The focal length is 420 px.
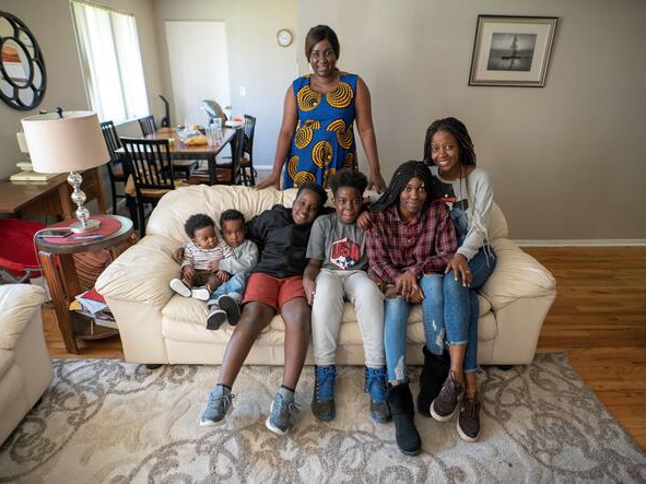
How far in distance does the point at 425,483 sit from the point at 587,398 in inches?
37.6

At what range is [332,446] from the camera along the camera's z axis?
1.65 meters

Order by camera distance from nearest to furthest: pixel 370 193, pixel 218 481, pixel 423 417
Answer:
1. pixel 218 481
2. pixel 423 417
3. pixel 370 193

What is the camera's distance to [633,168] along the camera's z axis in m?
3.36

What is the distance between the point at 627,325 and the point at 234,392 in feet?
7.63

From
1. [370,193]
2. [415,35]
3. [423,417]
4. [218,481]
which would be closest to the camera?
[218,481]

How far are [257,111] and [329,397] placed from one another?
5.02m

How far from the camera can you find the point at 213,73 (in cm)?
589

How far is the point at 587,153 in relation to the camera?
10.8 feet

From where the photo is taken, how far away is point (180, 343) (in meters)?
1.99

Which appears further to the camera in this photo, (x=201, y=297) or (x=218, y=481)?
(x=201, y=297)

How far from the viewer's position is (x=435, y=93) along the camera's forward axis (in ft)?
10.1

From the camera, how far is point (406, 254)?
201cm

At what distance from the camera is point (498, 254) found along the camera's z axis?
2107mm

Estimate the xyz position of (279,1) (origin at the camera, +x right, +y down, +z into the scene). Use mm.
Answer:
(-577, -3185, 5574)

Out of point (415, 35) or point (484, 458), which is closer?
point (484, 458)

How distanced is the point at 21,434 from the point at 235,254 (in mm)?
1143

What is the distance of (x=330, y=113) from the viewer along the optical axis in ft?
7.56

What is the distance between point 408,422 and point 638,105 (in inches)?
123

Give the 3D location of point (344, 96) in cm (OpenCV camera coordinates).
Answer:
(12, -79, 229)

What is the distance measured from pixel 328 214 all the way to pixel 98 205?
8.93ft

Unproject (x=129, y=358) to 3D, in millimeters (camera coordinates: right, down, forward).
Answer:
(-931, 563, 2035)
